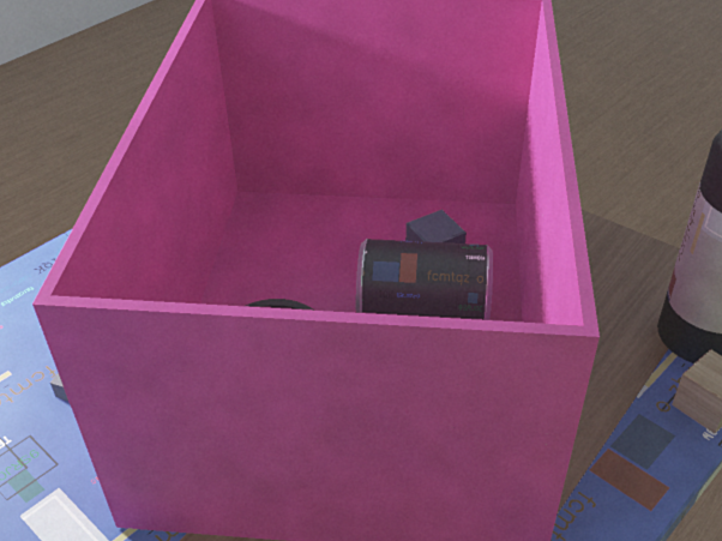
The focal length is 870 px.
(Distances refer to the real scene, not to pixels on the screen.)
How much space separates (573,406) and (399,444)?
0.11 m

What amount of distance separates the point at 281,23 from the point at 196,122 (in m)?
0.12

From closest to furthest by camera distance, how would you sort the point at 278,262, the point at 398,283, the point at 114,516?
the point at 114,516
the point at 398,283
the point at 278,262

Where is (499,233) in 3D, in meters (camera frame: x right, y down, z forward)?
(0.135, -0.036, 0.846)

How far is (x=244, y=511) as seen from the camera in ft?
1.92

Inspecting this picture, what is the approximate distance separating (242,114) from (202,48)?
0.11 m

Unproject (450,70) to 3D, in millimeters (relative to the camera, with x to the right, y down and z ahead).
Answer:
(81, -181, 787)

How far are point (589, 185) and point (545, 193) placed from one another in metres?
1.88

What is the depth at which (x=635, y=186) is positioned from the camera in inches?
95.73

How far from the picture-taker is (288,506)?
57.7 cm

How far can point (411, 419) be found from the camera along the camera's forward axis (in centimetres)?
50.3

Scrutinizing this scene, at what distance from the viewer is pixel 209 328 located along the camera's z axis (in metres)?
0.47

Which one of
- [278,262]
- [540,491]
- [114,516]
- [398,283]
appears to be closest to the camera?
[540,491]

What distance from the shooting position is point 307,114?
833 mm

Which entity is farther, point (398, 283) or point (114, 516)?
point (398, 283)

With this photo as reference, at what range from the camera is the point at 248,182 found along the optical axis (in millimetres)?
895

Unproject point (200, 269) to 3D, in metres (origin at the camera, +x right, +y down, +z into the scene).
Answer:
(-0.143, -0.001, 0.776)

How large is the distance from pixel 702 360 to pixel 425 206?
1.036ft

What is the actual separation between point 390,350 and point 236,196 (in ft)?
1.54

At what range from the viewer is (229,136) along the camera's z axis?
0.86 metres

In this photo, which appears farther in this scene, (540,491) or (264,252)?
(264,252)

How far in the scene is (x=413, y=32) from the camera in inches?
30.18
